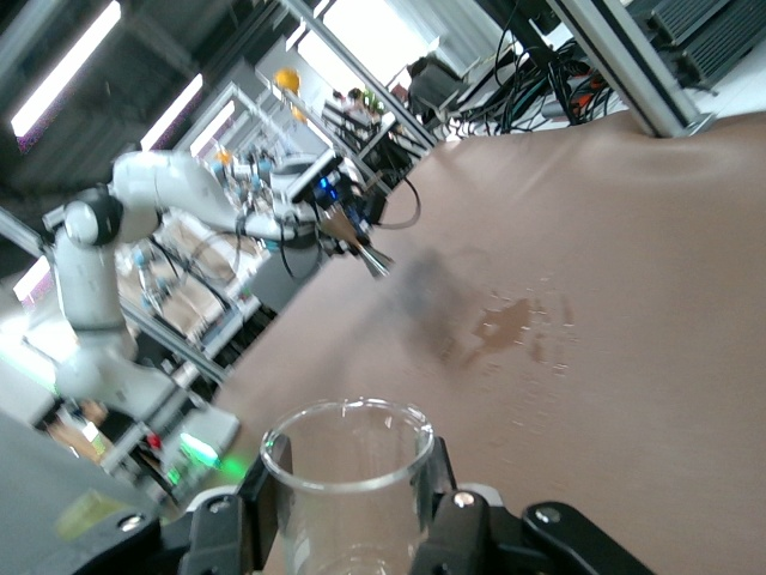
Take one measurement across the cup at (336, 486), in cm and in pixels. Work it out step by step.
Real span ≈ 4.3 cm
Opposite edges: (277, 486), (430, 486)
Apparent span = 430 - 277 = 153 px
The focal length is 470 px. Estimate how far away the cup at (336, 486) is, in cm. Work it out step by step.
Distance = focal length * real span / apparent span = 470 * 4.3 / 153 = 13.2 cm
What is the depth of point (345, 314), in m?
1.093
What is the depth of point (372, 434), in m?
0.161
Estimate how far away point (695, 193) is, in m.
0.446
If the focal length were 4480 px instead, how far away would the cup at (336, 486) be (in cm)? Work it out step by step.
Distance = focal length * real span / apparent span = 4480 * 4.3 / 153 = 125.9 cm
